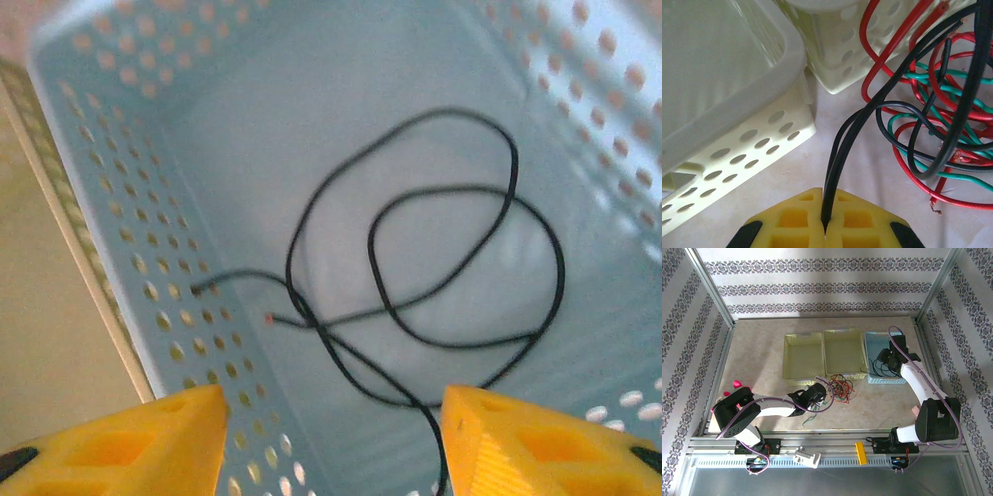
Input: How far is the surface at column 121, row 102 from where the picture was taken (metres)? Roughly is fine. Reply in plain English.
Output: 0.24 m, roughly.
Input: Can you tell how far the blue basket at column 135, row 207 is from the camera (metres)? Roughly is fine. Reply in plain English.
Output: 0.20 m, roughly.
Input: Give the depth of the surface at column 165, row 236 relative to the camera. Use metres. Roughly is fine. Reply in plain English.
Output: 0.21 m.
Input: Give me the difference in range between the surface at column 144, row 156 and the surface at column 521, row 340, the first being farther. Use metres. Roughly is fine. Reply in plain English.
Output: 0.04 m behind.
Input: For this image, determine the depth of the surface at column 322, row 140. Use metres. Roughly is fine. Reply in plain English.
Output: That's 0.23 m.
